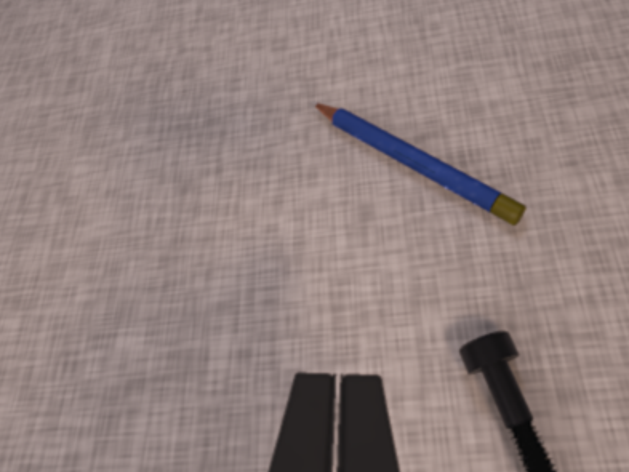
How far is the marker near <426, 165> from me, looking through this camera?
24.2 cm, roughly.

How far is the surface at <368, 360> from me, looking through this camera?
22.8 cm, roughly.

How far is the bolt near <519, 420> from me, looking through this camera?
18.7 cm, roughly.

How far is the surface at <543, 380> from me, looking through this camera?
20.5 cm, roughly.

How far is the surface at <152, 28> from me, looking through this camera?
35.7 cm, roughly.

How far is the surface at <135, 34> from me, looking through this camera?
36.0 cm, roughly.

